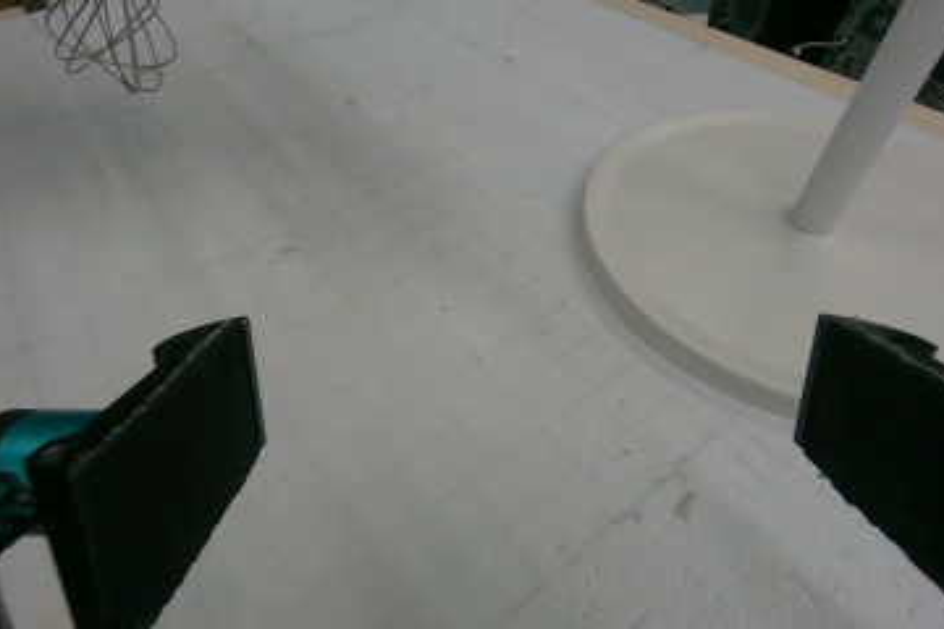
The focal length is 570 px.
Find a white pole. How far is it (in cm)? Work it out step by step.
Pixel: (898, 90)
Edges: (856, 97), (898, 123)
Apparent span = √((898 - 856)² + (123 - 97)²) = 49 px
Actual span ≈ 1.8 cm
Depth = focal length · actual span / apparent span = 570 · 1.8 / 49 = 20.9 cm
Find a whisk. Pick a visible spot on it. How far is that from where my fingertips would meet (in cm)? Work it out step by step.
Where the fingertips would meet: at (511, 347), depth ≈ 11.2 cm
Whisk: at (114, 32), depth ≈ 45.2 cm
Ahead = object depth - fingertip depth = 45.2 - 11.2 = 34.0 cm
Right of the fingertips ≈ -29.0 cm
Down from the fingertips ≈ -23.1 cm
Distance = √(ahead² + right² + down²) = √(34.0² + (-29.0)² + (-23.1)²) = 50.3 cm
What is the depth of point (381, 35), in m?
0.44
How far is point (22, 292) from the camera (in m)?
0.25
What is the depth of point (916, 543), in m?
0.07
